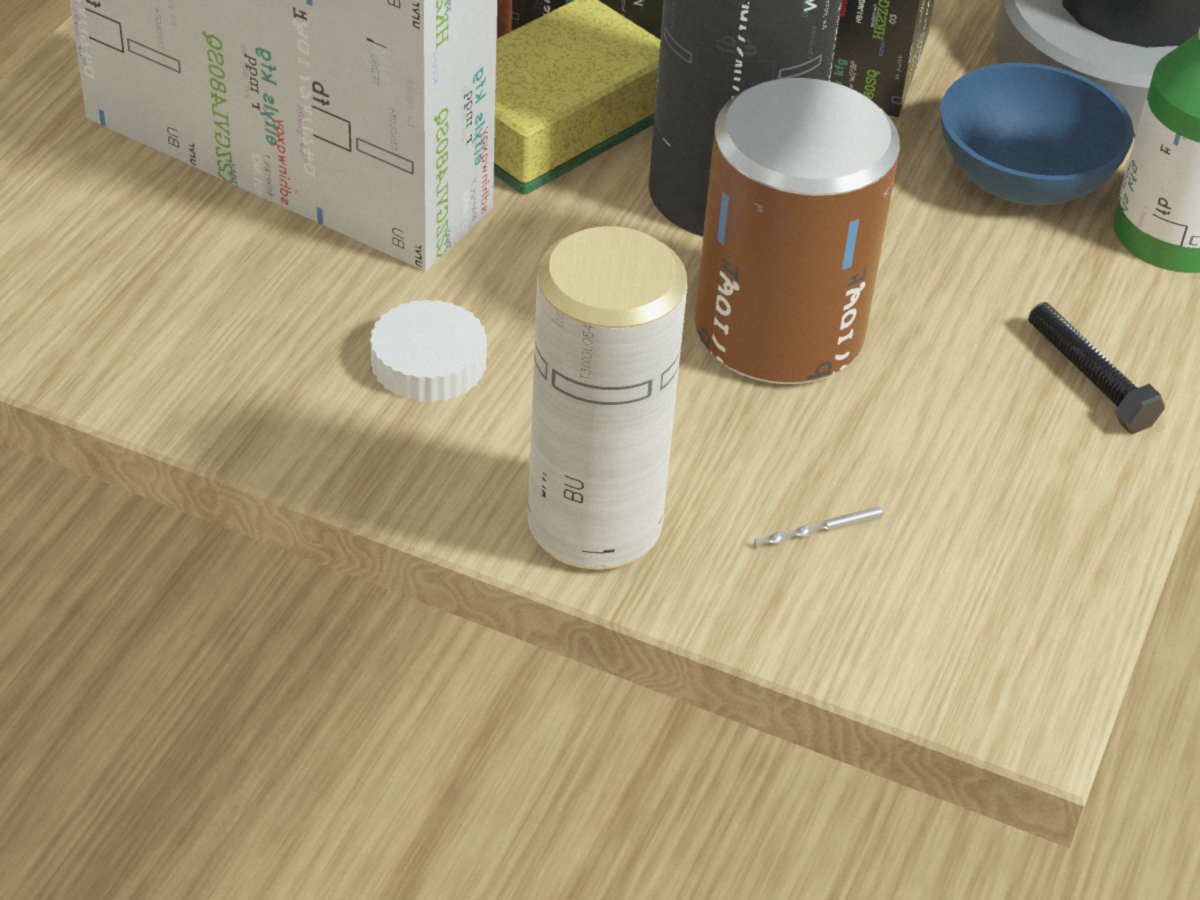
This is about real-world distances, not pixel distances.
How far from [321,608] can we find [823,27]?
41.01 inches

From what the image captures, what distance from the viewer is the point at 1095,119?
105.8cm

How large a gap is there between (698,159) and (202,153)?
0.744ft

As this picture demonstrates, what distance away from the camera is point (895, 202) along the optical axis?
1.039m

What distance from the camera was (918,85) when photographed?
110.5cm

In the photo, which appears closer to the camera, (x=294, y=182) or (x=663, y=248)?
(x=663, y=248)

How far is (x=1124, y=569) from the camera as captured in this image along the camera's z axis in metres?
0.883

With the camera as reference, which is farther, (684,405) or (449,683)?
(449,683)

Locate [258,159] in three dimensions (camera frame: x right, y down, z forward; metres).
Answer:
(-0.152, -0.130, 1.002)

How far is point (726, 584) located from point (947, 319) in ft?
0.622

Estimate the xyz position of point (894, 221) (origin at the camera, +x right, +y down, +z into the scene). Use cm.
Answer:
(13.5, -10.5, 102.9)

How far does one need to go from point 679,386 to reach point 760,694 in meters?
0.160

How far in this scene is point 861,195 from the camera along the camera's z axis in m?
0.878

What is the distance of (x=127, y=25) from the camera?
3.263 feet

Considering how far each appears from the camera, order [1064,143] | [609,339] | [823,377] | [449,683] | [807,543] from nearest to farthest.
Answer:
[609,339] → [807,543] → [823,377] → [1064,143] → [449,683]

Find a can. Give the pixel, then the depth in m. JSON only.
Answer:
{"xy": [603, 394], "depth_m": 0.798}

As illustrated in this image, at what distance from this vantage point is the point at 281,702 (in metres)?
1.813

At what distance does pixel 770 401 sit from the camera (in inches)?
37.03
